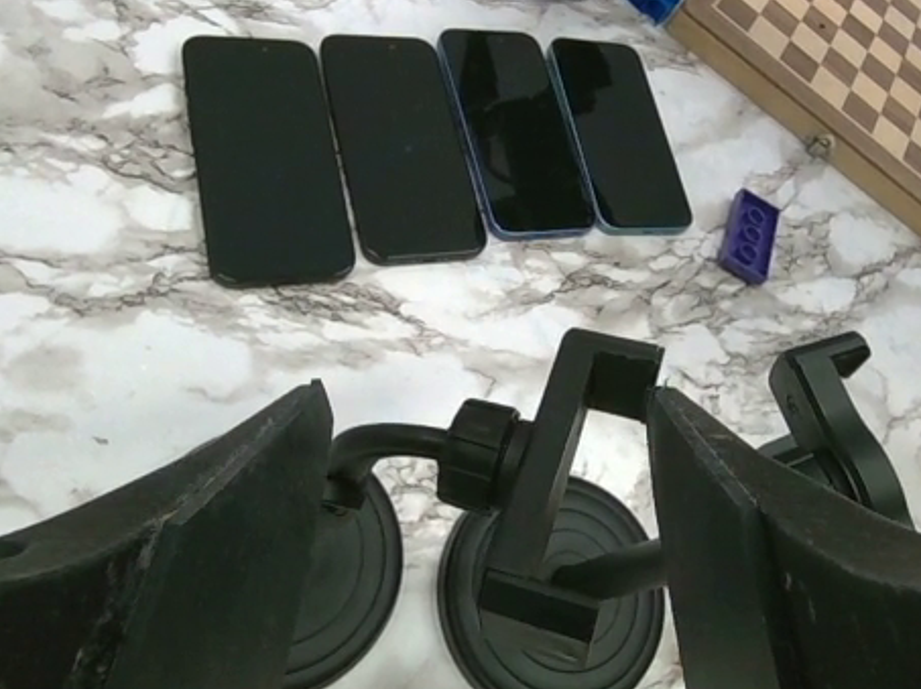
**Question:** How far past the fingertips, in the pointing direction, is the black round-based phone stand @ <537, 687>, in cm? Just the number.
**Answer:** 1.3

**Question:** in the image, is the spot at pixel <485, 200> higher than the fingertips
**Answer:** yes

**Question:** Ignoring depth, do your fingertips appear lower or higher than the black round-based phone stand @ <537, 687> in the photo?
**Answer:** higher

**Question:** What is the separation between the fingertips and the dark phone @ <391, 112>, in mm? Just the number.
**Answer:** 336

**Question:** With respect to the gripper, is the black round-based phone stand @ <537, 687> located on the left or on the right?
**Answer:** right

